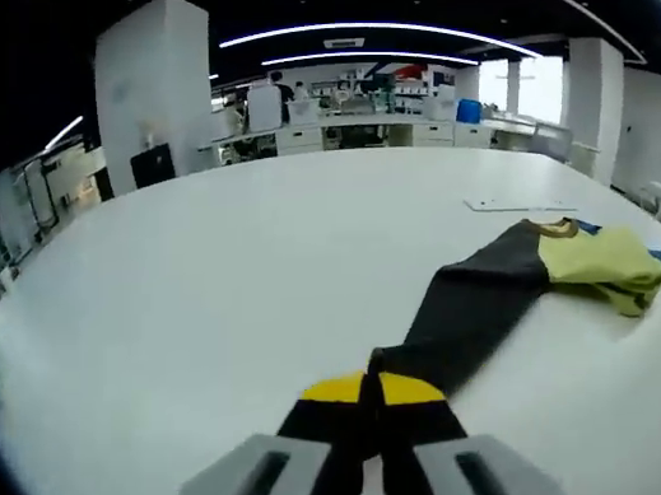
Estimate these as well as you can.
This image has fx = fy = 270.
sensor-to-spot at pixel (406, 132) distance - 2278 mm
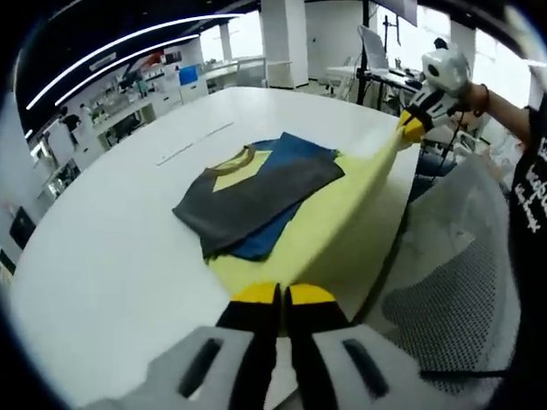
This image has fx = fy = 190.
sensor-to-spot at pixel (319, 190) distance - 337 mm
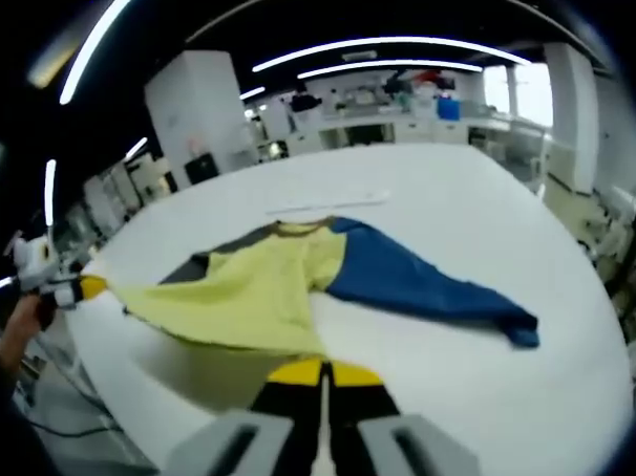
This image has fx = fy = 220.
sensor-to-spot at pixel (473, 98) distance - 3846 mm
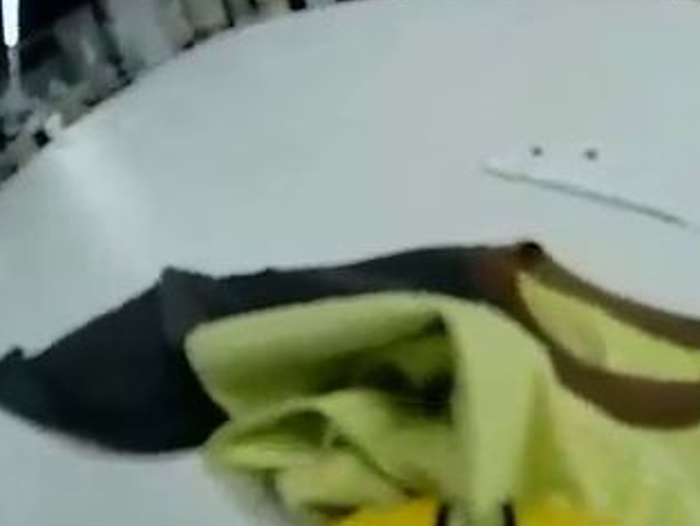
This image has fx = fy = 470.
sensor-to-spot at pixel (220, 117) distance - 594 mm
